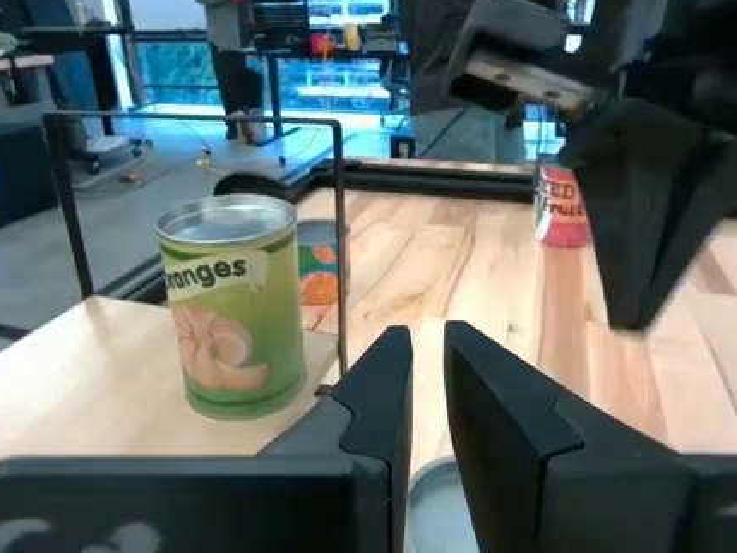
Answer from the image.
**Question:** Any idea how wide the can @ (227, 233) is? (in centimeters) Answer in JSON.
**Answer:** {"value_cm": 6}

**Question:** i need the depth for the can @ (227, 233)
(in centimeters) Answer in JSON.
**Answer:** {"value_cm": 26}

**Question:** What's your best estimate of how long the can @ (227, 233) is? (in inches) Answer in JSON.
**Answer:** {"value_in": 4}

